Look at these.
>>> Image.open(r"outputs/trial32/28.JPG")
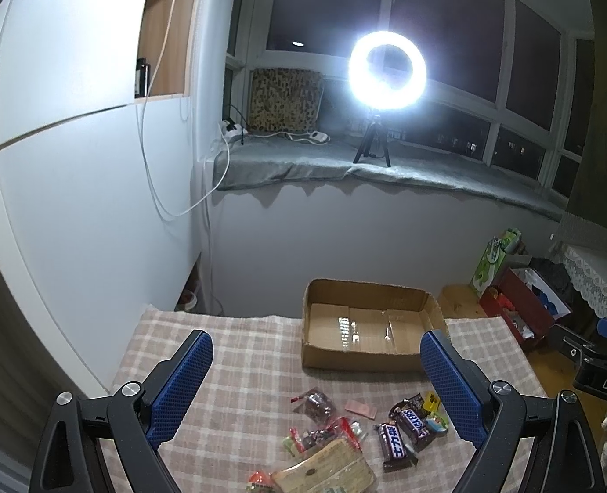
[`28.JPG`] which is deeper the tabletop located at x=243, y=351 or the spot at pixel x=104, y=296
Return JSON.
{"estimate": "tabletop located at x=243, y=351"}
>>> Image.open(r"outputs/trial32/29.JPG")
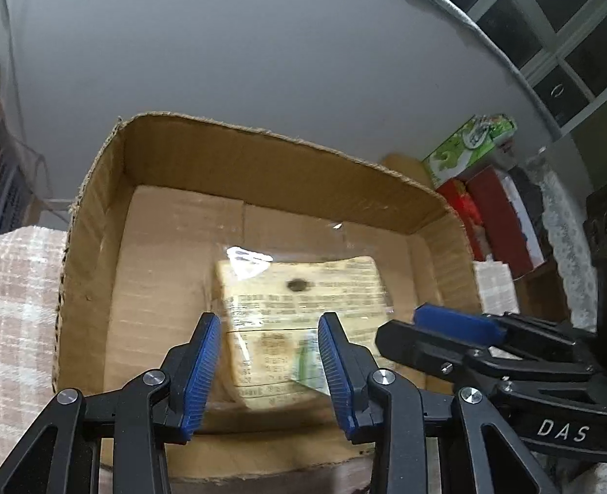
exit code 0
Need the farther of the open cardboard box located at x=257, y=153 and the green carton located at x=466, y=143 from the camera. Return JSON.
{"estimate": "green carton"}
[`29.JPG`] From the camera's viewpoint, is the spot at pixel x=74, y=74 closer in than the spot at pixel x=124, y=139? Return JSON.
{"estimate": false}
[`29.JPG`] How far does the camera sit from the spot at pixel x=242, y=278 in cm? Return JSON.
{"estimate_cm": 15.1}
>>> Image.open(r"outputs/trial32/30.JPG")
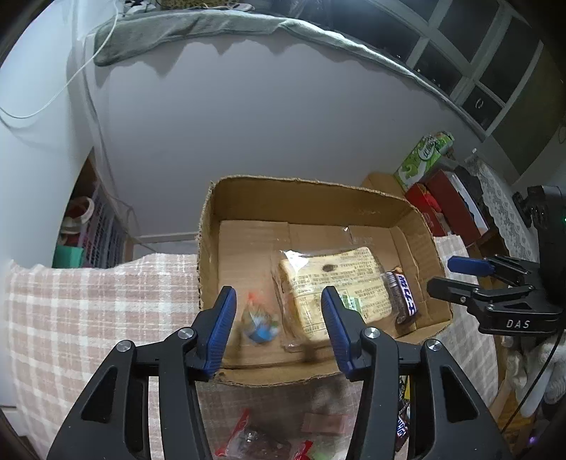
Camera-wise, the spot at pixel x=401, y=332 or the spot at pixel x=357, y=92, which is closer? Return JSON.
{"estimate": "spot at pixel x=401, y=332"}
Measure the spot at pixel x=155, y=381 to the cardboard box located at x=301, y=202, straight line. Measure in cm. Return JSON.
{"estimate_cm": 23.3}
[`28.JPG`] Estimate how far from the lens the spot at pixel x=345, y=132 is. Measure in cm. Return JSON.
{"estimate_cm": 132.5}
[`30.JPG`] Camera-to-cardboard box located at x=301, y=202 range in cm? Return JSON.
{"estimate_cm": 23.2}
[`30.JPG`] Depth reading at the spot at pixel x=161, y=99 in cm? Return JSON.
{"estimate_cm": 38.5}
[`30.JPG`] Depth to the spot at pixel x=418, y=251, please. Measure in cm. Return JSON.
{"estimate_cm": 24.6}
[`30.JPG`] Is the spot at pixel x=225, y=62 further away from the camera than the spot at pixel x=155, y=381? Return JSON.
{"estimate": true}
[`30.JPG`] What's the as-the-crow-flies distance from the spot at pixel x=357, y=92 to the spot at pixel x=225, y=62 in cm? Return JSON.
{"estimate_cm": 35.4}
